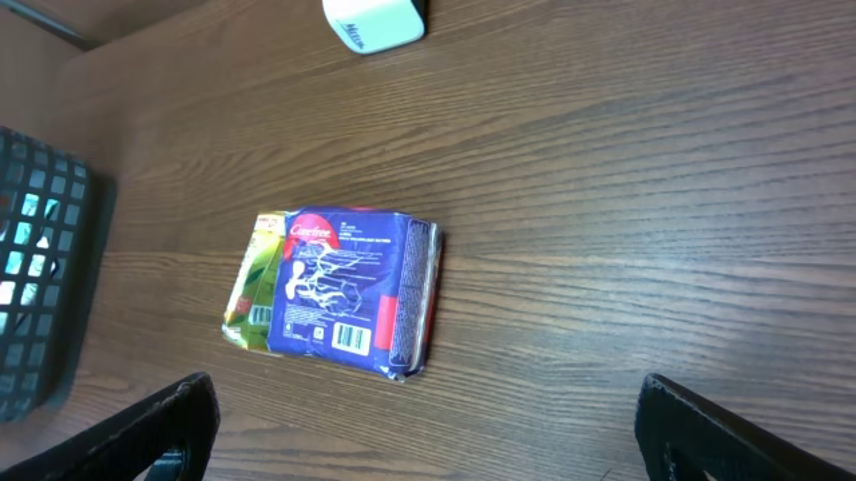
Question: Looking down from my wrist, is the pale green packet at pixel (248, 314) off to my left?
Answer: yes

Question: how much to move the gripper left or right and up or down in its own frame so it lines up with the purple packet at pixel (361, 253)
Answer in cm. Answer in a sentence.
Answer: In the gripper's frame, pointing the fingers straight at the purple packet at pixel (361, 253) calls for a shift of 4.9 cm left and 7.6 cm down.

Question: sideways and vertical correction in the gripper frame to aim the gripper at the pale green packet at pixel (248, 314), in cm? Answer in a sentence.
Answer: The sideways and vertical offset from the gripper's axis to the pale green packet at pixel (248, 314) is 15.5 cm left and 14.6 cm down.

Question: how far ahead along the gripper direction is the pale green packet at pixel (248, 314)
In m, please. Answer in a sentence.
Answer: The gripper's remaining advance to be level with the pale green packet at pixel (248, 314) is 0.243 m.

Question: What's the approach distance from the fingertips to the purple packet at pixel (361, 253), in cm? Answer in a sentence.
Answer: The approach-axis offset between the TCP and the purple packet at pixel (361, 253) is 22.4 cm.

